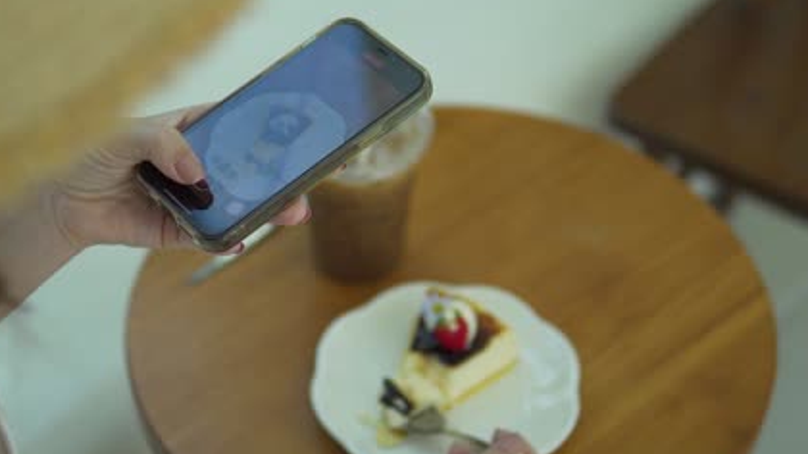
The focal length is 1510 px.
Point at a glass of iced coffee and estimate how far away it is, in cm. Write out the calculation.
Location: (370, 204)
Endpoints: (331, 276), (424, 108)
Span in the image = √((424 - 331)² + (276 - 108)²) = 192 px
Actual span ≈ 14.1 cm
Distance = focal length × actual span / span in the image = 1510 × 14.1 / 192 = 110.9 cm
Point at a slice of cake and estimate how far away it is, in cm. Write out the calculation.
Location: (449, 356)
Endpoints: (383, 418), (491, 314)
Span in the image = √((491 - 383)² + (418 - 314)²) = 150 px
Actual span ≈ 10.6 cm
Distance = focal length × actual span / span in the image = 1510 × 10.6 / 150 = 106.7 cm
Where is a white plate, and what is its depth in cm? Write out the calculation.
Location: (479, 414)
Endpoints: (312, 379), (578, 381)
Span in the image = √((578 - 312)² + (381 - 379)²) = 266 px
Actual span ≈ 19.1 cm
Distance = focal length × actual span / span in the image = 1510 × 19.1 / 266 = 108.4 cm
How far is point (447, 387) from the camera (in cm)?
106.9
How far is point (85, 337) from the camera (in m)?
1.339
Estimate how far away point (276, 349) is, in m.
1.126
